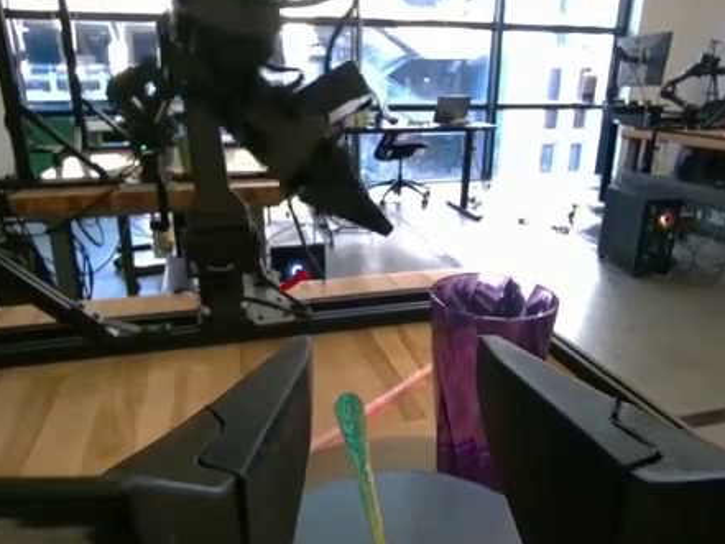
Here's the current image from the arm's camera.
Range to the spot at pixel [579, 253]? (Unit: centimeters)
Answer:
~371.1 cm
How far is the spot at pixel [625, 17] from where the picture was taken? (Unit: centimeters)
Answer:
~458.9 cm
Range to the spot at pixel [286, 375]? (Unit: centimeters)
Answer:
~8.4 cm
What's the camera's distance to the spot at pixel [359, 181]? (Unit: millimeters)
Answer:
~416 mm
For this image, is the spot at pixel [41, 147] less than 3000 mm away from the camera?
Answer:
yep
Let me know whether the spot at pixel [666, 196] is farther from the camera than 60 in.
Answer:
yep
